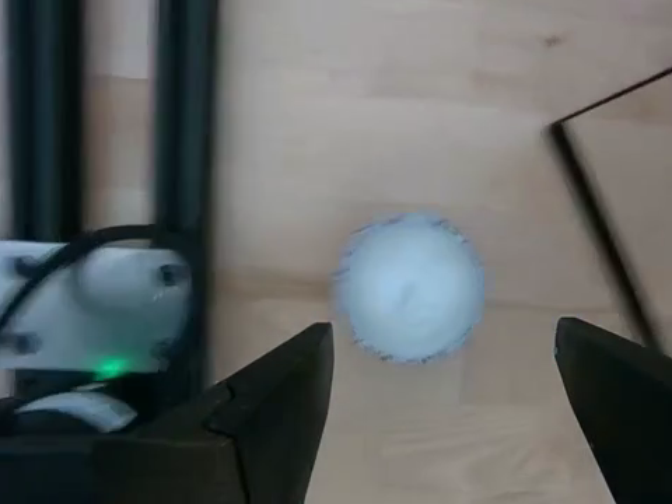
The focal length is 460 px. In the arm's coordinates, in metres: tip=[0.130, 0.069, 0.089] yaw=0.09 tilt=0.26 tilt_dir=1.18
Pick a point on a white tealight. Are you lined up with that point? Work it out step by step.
White tealight: at (410, 286)
Spot straight below the gripper: (404, 285)
Error right in the image ≈ 0.003 m
Error up in the image ≈ 0.000 m
Image right, in the arm's axes = (cos(yaw), sin(yaw)) = (cos(0.09), sin(0.09)) = (0.996, 0.090)
Image up, in the arm's axes = (-sin(yaw), cos(yaw)) = (-0.090, 0.996)
Move = error right * image right + error up * image up = 0.003 * (0.996, 0.090) + 0.000 * (-0.090, 0.996) = (0.003, 0.000) m
Goal = tip + move = (0.130, 0.069) + (0.003, 0.000) = (0.133, 0.069) m
Distance to move = sqrt(0.003^2 + 0.000^2) = 0.003 m
Lined up (within 0.02 m)? 0.003 < 0.02, so yes
